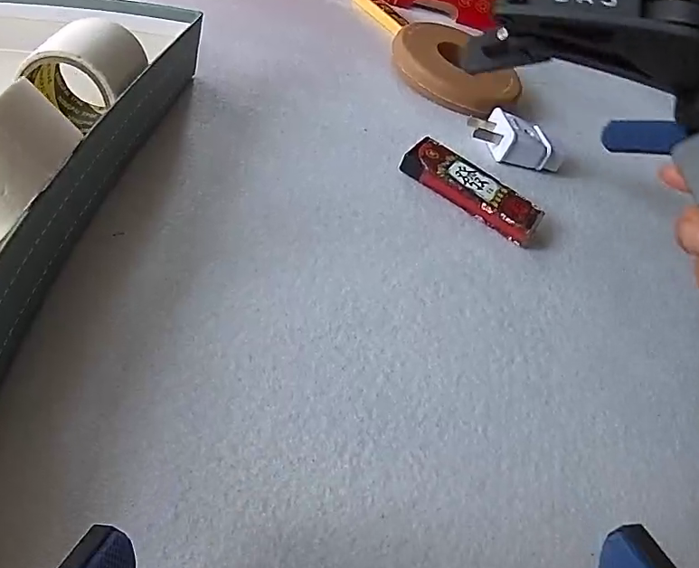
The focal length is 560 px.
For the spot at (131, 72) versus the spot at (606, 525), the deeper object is the spot at (131, 72).
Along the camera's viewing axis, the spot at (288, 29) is 0.329 meters out.
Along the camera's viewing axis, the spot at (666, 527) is 0.166 meters out.
